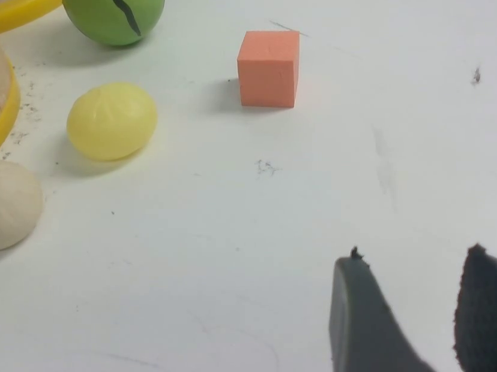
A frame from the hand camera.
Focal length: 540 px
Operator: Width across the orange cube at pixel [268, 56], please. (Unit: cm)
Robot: About 3.5 cm
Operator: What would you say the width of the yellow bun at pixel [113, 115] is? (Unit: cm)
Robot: About 5.2 cm
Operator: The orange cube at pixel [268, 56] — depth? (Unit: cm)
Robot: About 31.7 cm
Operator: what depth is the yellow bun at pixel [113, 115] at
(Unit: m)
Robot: About 0.305 m
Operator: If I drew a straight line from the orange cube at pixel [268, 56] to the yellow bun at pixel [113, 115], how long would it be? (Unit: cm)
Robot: About 9.6 cm
